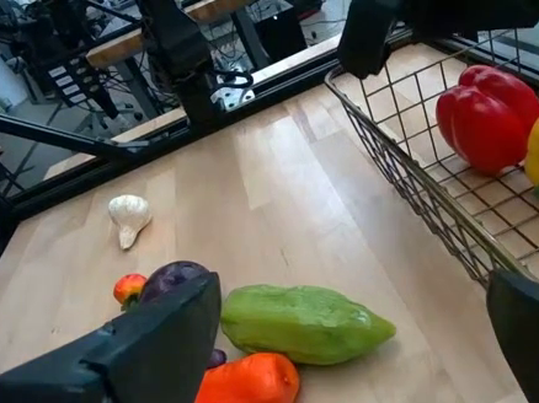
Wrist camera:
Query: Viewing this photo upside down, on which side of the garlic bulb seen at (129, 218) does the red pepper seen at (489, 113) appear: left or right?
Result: Left
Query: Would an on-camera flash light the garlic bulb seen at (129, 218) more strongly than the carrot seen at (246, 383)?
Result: No
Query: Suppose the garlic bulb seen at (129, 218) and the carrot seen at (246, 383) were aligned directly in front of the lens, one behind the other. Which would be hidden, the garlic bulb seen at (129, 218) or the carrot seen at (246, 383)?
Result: The garlic bulb
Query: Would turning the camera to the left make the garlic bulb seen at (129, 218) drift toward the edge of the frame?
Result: No
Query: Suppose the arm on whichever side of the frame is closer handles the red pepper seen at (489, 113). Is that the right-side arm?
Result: Yes
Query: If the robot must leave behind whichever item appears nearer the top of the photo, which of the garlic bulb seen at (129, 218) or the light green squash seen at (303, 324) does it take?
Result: The light green squash
